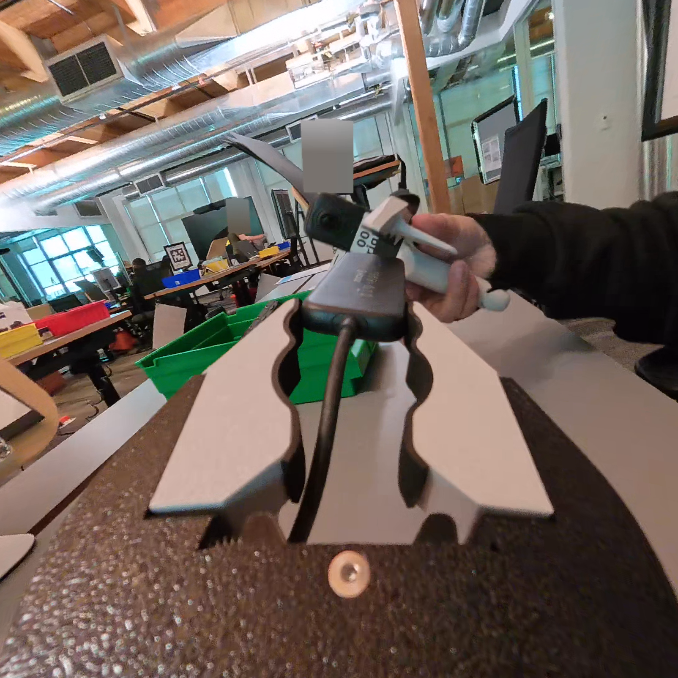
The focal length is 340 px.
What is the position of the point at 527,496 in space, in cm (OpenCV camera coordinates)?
(3.6, 3.0, 6.3)

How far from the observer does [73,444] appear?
0.539 meters

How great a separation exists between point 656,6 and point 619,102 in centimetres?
368.8

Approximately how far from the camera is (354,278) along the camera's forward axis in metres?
0.153

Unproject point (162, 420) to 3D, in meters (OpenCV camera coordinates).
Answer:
(-0.041, 0.019, 0.081)

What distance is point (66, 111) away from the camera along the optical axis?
3454mm

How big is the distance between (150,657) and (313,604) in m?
0.021

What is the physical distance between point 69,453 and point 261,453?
588mm

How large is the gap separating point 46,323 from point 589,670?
2437mm

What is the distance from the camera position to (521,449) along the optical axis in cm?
7.2

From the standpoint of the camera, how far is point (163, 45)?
3.075 metres

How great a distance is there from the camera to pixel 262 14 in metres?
2.967

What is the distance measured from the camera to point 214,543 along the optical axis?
61mm

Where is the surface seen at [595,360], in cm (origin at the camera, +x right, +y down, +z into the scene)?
(25.5, 2.3, 32.6)

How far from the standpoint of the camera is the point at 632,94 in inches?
117.36

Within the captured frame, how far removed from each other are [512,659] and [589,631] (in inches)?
0.46

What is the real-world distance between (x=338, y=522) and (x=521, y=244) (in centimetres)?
28.5

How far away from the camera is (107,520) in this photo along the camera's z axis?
6.2cm
